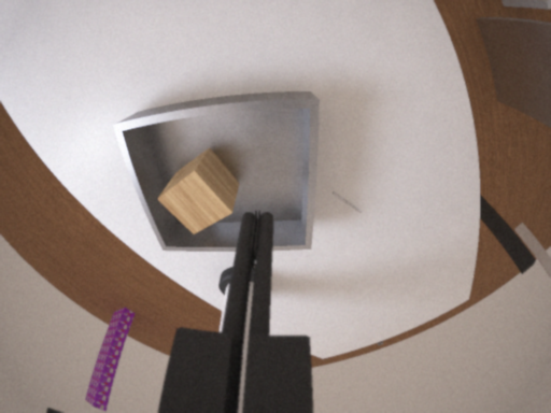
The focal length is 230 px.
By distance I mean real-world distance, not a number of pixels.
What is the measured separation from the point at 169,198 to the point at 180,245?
8.2 centimetres

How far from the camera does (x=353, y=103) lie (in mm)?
210

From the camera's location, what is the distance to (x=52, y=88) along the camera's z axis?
172mm

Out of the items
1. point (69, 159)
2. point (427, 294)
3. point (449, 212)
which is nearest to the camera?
point (69, 159)

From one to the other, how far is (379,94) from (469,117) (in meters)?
0.141

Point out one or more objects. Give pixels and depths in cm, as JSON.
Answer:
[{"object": "block", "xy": [201, 191], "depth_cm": 20.5}, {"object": "tray", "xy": [242, 151], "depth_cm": 24.0}]

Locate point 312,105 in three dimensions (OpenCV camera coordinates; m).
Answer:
(0.029, -0.080, 0.169)

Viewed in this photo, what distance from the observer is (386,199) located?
281 mm

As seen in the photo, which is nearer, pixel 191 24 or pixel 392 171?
pixel 191 24

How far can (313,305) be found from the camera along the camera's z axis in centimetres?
43.9

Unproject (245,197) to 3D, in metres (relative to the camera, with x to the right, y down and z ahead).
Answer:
(-0.036, -0.011, 0.276)

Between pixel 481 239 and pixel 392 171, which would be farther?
pixel 481 239

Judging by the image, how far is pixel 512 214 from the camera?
4.985ft

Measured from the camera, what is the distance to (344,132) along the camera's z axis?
0.230m

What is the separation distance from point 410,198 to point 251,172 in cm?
21.7

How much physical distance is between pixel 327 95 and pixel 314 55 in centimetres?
4.3

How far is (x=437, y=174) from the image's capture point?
256 millimetres

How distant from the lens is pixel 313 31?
0.168 metres
